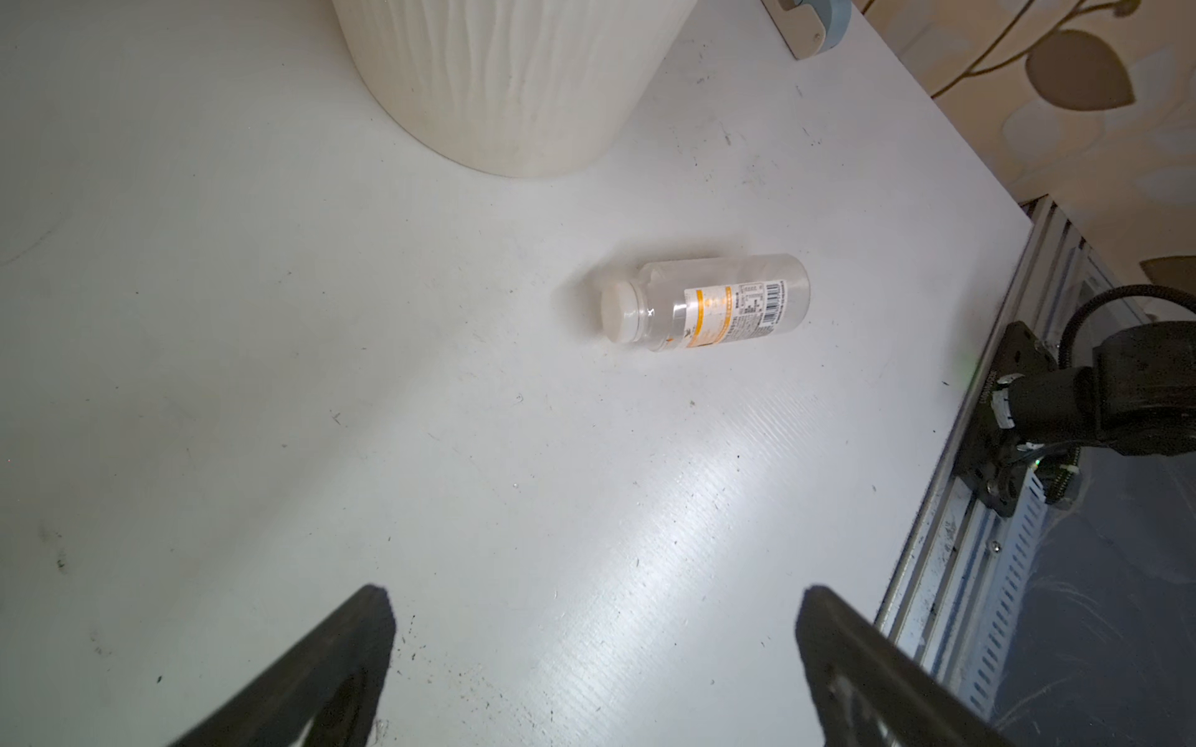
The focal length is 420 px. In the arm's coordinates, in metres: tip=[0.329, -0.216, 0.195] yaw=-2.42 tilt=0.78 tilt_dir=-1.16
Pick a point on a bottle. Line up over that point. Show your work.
Bottle: pixel (691, 302)
Spot straight below the gripper: (509, 540)
Gap right in the image ≈ 0.103 m
Gap up in the image ≈ 0.136 m
Image right, in the arm's axes = (cos(yaw), sin(yaw)) = (cos(-2.42), sin(-2.42)) = (-0.751, -0.661)
Image up, in the arm's axes = (-sin(yaw), cos(yaw)) = (0.661, -0.751)
Move = gap right × image right + gap up × image up = 0.103 × (-0.751, -0.661) + 0.136 × (0.661, -0.751) = (0.013, -0.170) m
New position = tip + move = (0.329, -0.216) + (0.013, -0.170) = (0.342, -0.386) m
Distance to move = √(0.013² + (-0.170)²) = 0.170 m
Already lined up (within 0.02 m)? 0.170 ≥ 0.02, so no
